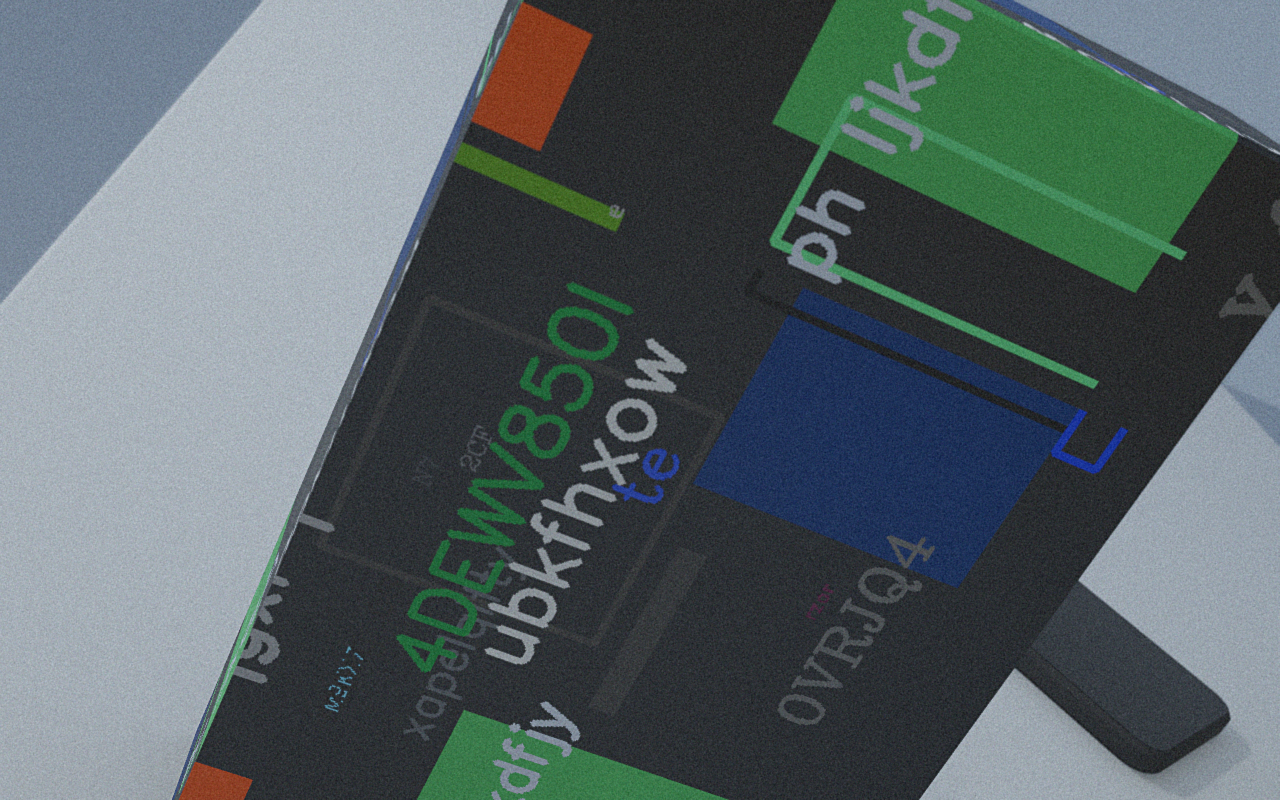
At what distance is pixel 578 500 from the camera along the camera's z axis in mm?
184

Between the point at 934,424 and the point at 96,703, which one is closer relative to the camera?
the point at 934,424

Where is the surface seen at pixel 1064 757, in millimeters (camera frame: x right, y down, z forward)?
(113, 95, 376)

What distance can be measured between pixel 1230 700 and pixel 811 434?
0.336 meters

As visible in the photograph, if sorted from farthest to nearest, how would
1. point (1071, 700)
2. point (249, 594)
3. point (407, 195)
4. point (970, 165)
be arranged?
point (407, 195)
point (1071, 700)
point (249, 594)
point (970, 165)

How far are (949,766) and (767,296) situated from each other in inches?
8.31

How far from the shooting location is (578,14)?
15.6 centimetres

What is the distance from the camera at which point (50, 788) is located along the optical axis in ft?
0.729

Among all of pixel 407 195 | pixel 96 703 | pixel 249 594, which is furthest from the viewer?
pixel 407 195

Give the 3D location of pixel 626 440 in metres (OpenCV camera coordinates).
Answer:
(-0.002, 0.005, 0.181)

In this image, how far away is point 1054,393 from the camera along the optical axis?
7.09 inches

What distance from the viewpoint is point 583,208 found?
0.545 ft

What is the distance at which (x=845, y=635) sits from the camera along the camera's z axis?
0.196 meters

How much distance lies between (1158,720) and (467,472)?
28.9 cm

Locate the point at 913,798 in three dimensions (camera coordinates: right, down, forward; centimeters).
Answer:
(4.1, 5.9, 21.0)

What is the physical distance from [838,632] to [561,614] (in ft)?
0.126

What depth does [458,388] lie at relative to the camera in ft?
0.578

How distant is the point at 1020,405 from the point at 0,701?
169 millimetres

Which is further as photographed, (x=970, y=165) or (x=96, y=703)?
(x=96, y=703)

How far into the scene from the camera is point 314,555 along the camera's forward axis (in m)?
0.186

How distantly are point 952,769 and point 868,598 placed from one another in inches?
6.75

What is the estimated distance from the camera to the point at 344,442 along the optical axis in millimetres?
179
